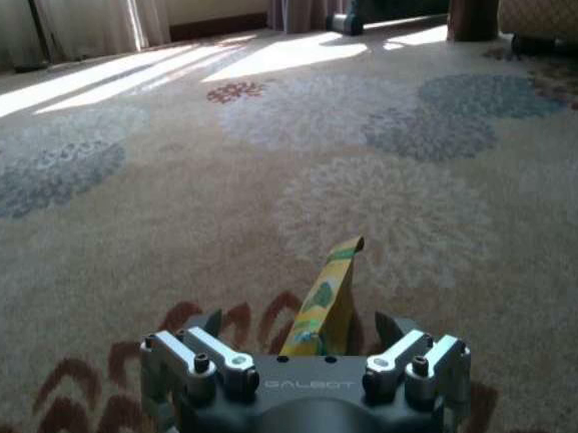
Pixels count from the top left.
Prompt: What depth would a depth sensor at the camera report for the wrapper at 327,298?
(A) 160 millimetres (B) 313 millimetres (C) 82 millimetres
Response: (B) 313 millimetres

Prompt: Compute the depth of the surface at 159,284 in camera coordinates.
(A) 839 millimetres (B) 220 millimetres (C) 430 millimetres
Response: (C) 430 millimetres

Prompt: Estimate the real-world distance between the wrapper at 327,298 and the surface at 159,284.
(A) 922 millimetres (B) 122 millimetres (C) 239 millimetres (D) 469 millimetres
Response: (C) 239 millimetres

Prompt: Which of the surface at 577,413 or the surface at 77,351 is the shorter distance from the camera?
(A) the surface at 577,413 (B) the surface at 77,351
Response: (A) the surface at 577,413

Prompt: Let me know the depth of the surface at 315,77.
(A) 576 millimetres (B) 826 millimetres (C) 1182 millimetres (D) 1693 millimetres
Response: (C) 1182 millimetres

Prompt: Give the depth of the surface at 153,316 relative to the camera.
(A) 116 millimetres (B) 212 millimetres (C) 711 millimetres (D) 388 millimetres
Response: (D) 388 millimetres

